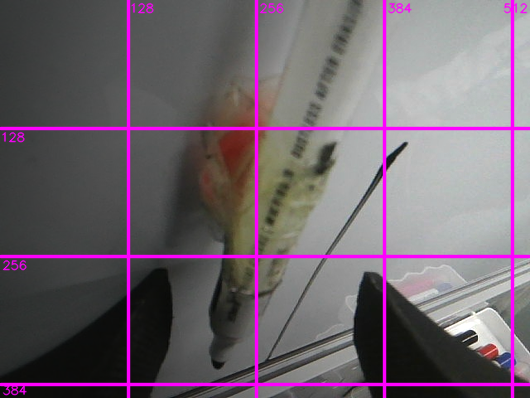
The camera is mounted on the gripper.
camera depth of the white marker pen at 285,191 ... 87 millimeters
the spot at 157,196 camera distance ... 101 millimeters
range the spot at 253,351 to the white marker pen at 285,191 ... 151 millimeters
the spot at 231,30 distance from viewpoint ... 79 millimeters
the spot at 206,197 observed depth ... 104 millimeters
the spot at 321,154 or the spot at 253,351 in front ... the spot at 321,154
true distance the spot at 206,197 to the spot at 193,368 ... 119 millimeters
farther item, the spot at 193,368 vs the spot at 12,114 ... the spot at 193,368
